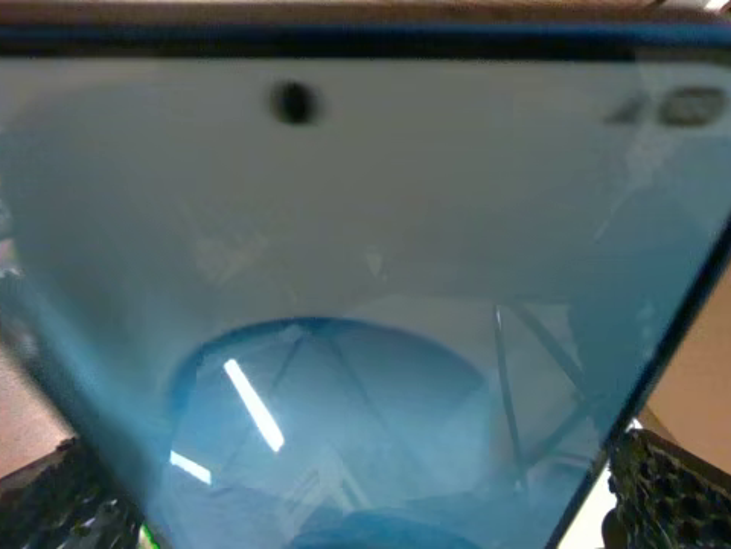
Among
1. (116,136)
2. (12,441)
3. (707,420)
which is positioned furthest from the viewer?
(707,420)

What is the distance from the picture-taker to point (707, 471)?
72mm

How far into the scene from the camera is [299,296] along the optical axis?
0.07 metres

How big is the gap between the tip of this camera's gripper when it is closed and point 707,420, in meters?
0.84

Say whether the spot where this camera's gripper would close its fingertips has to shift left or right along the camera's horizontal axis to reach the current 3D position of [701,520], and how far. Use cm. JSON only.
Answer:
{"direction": "right", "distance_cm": 4.4}

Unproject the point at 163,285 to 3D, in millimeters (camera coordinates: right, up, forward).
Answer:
(-26, -1, 66)

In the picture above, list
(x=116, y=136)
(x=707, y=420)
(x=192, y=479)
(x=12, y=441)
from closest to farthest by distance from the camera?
(x=116, y=136)
(x=192, y=479)
(x=12, y=441)
(x=707, y=420)

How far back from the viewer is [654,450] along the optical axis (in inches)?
3.22

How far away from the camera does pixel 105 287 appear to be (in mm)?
66

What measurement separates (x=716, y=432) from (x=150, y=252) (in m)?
0.91

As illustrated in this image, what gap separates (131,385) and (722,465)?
930 mm

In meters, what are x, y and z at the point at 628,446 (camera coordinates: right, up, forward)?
(0.048, -0.031, 0.087)

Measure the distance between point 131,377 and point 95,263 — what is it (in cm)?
1.9

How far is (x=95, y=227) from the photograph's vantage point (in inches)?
2.44

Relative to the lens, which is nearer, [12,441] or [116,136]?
[116,136]

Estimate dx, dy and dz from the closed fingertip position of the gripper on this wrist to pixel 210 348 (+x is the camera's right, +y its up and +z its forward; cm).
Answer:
(-2.6, 2.3, -2.4)

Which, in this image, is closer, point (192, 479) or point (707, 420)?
point (192, 479)

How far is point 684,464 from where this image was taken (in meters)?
0.07

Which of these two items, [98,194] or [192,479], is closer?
[98,194]

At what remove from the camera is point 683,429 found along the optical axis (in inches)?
29.84

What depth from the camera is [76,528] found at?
0.256 feet

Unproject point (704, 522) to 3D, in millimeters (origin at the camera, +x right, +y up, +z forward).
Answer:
(49, -36, 68)

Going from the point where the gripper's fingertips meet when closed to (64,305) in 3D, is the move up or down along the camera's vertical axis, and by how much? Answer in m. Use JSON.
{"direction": "up", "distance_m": 0.030}

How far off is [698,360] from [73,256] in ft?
2.81

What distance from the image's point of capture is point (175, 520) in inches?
3.64
